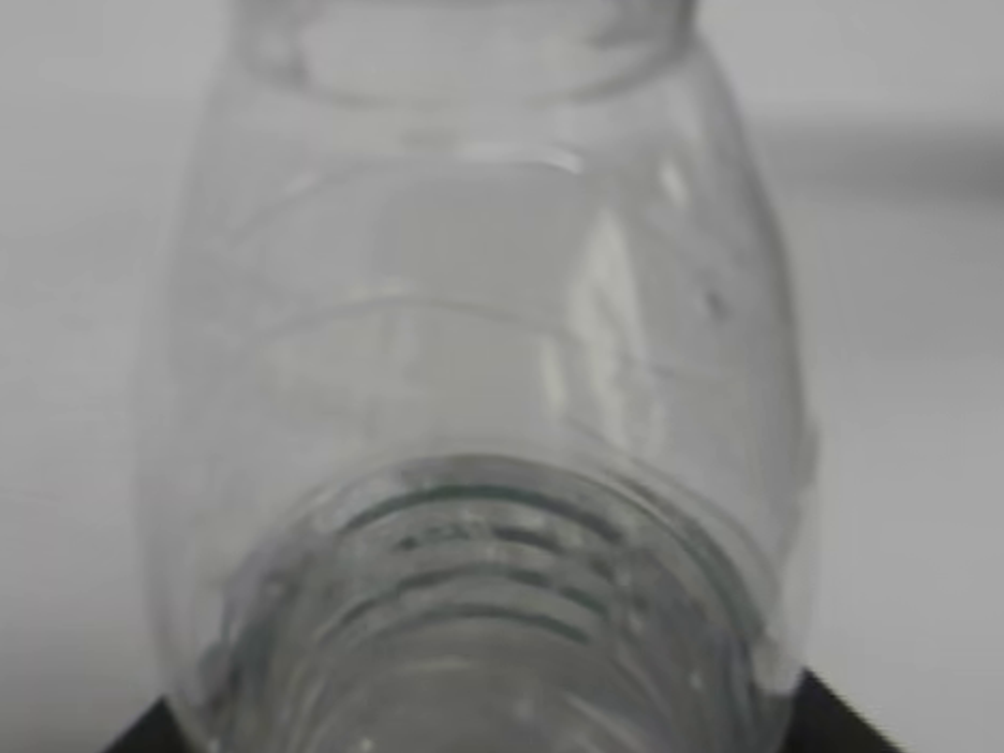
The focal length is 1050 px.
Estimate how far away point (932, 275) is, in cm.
28.9
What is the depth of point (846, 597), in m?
0.211
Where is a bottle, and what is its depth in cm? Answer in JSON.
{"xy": [477, 443], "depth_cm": 24.3}
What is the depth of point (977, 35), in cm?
39.9
